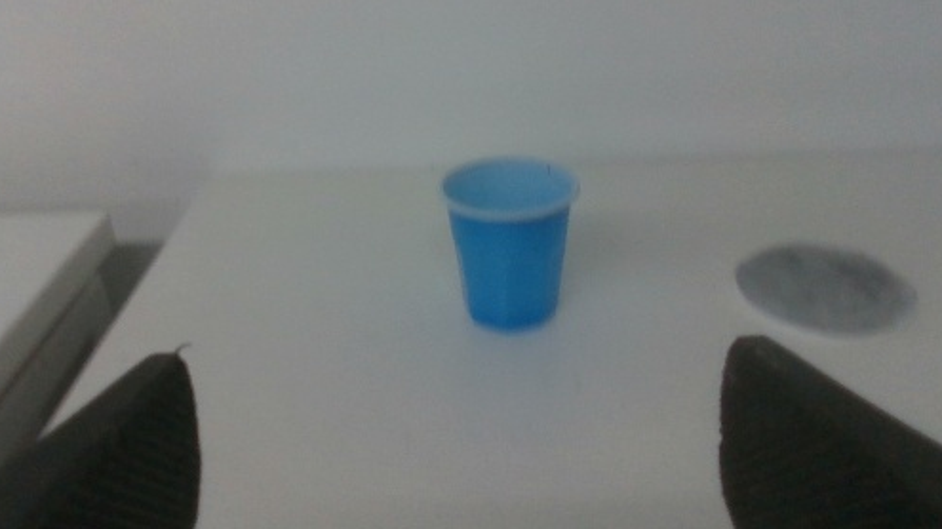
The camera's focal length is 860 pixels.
left or right from the fingertips to the cup - right
the cup ahead of fingertips along the approach axis - 12.8 inches
